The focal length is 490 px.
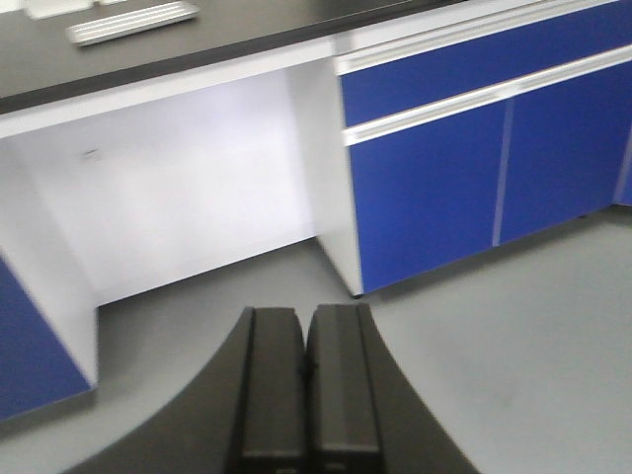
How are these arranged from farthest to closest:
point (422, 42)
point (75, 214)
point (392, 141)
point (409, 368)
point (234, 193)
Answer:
1. point (234, 193)
2. point (75, 214)
3. point (409, 368)
4. point (392, 141)
5. point (422, 42)

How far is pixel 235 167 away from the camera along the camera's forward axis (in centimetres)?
126.6

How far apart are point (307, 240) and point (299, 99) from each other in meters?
0.490

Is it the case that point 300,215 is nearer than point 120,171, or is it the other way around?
point 120,171

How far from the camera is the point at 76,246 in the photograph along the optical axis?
1237mm

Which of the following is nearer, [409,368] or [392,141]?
[392,141]

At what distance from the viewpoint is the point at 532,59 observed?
100.7cm

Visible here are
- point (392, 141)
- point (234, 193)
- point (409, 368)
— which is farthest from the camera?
point (234, 193)

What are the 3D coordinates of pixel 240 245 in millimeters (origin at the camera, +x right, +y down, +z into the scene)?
(-189, 86, 1404)

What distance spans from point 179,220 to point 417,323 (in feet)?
2.188

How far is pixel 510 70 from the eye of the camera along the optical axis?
100.2cm

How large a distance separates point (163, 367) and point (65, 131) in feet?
1.963

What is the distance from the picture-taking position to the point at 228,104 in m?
1.169

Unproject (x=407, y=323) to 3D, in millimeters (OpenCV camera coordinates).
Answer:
(249, 265, 1197)

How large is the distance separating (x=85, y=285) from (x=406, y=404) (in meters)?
1.345

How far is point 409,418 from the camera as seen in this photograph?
79mm

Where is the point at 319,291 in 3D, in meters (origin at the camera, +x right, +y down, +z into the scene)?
(0.037, 0.204, 1.305)

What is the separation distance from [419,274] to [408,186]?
0.275 meters

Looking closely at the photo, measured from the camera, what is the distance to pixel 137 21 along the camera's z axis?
94.9cm

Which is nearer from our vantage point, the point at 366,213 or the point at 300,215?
the point at 366,213

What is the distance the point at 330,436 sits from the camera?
0.244ft

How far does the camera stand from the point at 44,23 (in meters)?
1.069

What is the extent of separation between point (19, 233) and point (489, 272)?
1.097m
